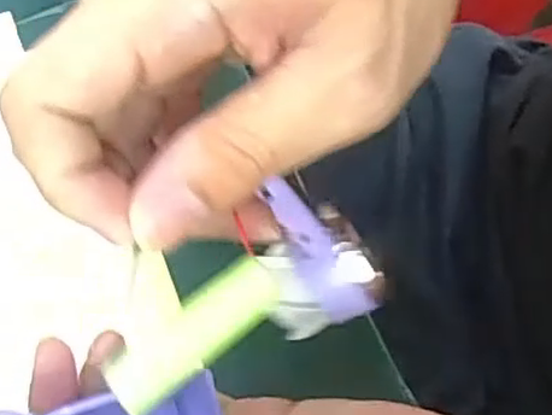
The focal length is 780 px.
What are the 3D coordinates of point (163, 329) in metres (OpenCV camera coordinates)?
(-0.028, 0.030, 0.193)

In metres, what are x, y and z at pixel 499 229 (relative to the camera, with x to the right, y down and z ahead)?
(0.132, 0.013, 0.486)

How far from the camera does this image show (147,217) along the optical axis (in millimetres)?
181

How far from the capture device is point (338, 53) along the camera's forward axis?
0.586 feet

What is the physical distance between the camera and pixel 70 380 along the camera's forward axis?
243mm

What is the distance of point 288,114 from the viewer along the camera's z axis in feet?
0.59

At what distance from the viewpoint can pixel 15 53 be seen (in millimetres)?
367

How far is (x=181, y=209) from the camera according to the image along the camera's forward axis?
7.14 inches

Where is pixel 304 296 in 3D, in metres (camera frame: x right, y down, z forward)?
(0.009, 0.029, 0.261)

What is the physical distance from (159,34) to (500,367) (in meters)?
0.36

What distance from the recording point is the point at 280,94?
0.586 ft

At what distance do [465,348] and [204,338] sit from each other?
0.31 m

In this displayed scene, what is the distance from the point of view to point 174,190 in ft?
0.59

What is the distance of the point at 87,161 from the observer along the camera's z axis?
177mm
